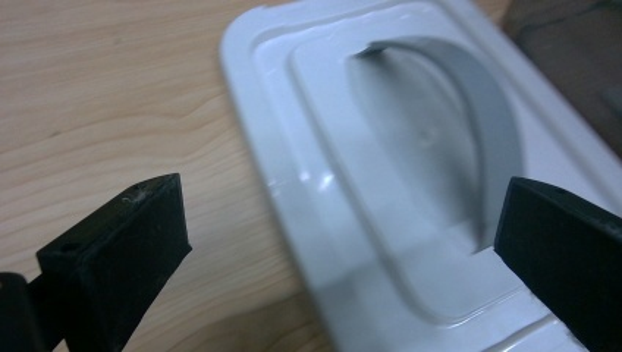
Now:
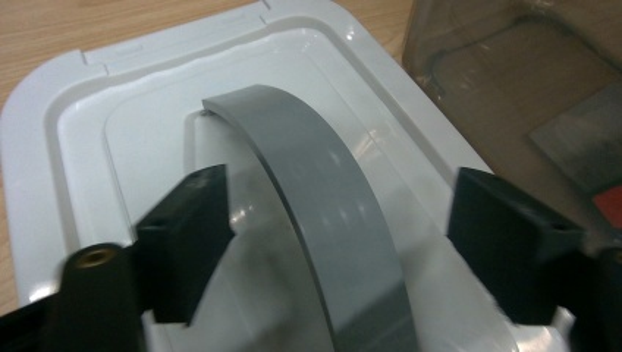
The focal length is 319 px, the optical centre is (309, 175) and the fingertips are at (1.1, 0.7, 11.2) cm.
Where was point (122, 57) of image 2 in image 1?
[293, 13]
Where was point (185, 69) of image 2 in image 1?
[337, 26]
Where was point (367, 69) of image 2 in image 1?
[476, 34]
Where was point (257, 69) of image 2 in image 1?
[391, 29]
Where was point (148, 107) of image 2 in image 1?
[316, 50]
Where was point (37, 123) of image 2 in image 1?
[244, 53]
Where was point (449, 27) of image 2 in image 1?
[542, 5]
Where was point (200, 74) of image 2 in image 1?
[348, 29]
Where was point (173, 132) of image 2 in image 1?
[337, 68]
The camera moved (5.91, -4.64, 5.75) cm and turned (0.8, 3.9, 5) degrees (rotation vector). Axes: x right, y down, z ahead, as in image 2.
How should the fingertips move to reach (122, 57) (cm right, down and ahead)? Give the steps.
Match in image 1: (293, 13)
Lens distortion: small
With the camera's turn undone = (293, 13) rotated by (-0.8, -3.9, -5) degrees = (257, 20)
Shift in x = 257 − 122 = 135 px
Pixels from centre = 257 − 309 = -52 px
Depth = (focal length × move right − pixels from centre × move ahead) / shift = (319 × 5.91 − (-52) × 5.75) / 135 = (1885.29 − (-299)) / 135 = 2184.29 / 135 = 16.2 cm
Right of the camera = (x − centre x) × depth / focal length = (122 − 309) × 16.2 / 319 = -9.5 cm
Down from the camera = (y − centre y) × depth / focal length = (57 − 175) × 16.2 / 319 = -6.0 cm
Offset = (right, down, depth) − fingertips = (-9.5, -6.0, 16.2) − (1.1, 0.7, 11.2) = (-10.6, -6.7, 5.0) cm
Between the fingers? no
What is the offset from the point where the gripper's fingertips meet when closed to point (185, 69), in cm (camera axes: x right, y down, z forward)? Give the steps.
Match in image 1: (337, 26)
Lens distortion: small
With the camera's turn undone = (337, 26) rotated by (-0.8, -3.9, -5) degrees = (302, 31)
Shift in x = 302 − 185 = 117 px
Pixels from centre = 302 − 309 = -7 px
Depth = (focal length × move right − pixels from centre × move ahead) / shift = (319 × 5.91 − (-7) × 5.75) / 117 = (1885.29 − (-40.25)) / 117 = 1925.54 / 117 = 16.5 cm
Right of the camera = (x − centre x) × depth / focal length = (185 − 309) × 16.5 / 319 = -6.4 cm
Down from the camera = (y − centre y) × depth / focal length = (69 − 175) × 16.5 / 319 = -5.5 cm
Offset = (right, down, depth) − fingertips = (-6.4, -5.5, 16.5) − (1.1, 0.7, 11.2) = (-7.5, -6.2, 5.3) cm
Between the fingers? no
